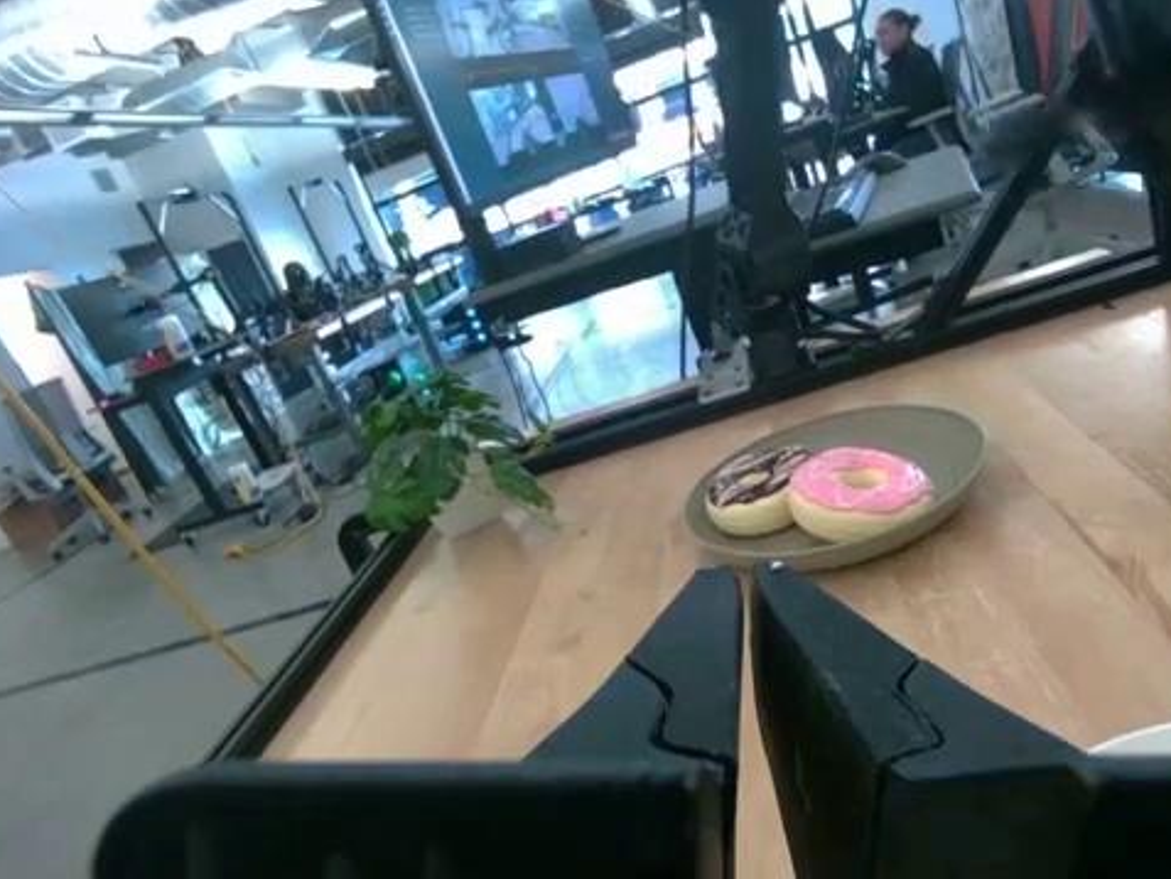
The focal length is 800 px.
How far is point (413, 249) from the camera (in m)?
4.301
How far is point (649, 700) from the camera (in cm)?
6.8
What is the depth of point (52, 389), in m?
3.714
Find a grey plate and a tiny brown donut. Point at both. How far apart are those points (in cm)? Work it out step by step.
Grey plate: at (931, 435), depth ~ 53.3 cm
Tiny brown donut: at (745, 494), depth ~ 51.7 cm
Difference across the image ~ 13.3 cm
Depth difference = 53.3 - 51.7 = 1.6 cm
Total distance = sqrt(difference across the image**2 + depth difference**2) = sqrt(13.3**2 + 1.6**2) = 13.4 cm
